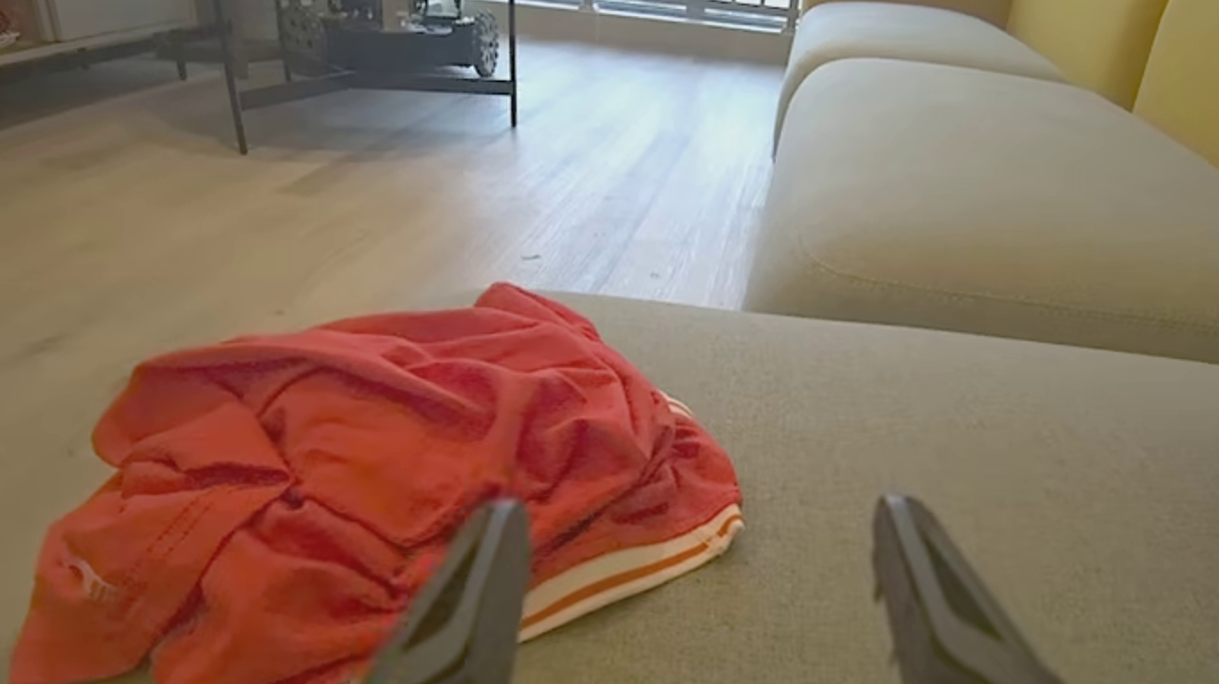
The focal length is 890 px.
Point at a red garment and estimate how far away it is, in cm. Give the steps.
Pixel: (308, 450)
Edges: (37, 580), (710, 438)
Size in pixels = √((710 - 37)² + (580 - 438)²) = 688 px
True size ≈ 22.6 cm
Depth = focal length · true size / size in pixels = 890 · 22.6 / 688 = 29.2 cm
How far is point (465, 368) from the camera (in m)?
0.318
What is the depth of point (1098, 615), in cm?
29.4
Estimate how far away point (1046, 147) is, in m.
1.009
